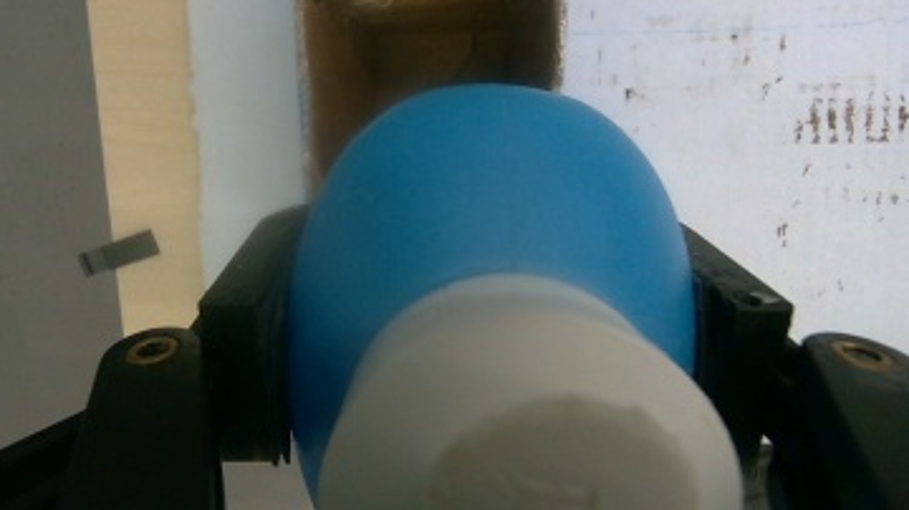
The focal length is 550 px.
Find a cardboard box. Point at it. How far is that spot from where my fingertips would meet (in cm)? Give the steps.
Where the fingertips would meet: at (456, 243), depth ≈ 11.4 cm
Cardboard box: at (438, 6), depth ≈ 28.1 cm
Forward = object depth - fingertip depth = 28.1 - 11.4 = 16.7 cm
Right of the fingertips ≈ 0.5 cm
Down from the fingertips ≈ -11.1 cm
Distance = sqrt(forward^2 + right^2 + down^2) = sqrt(16.7^2 + 0.5^2 + (-11.1)^2) = 20.1 cm
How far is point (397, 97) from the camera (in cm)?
37.6
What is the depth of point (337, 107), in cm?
26.2
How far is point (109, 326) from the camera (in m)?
1.144
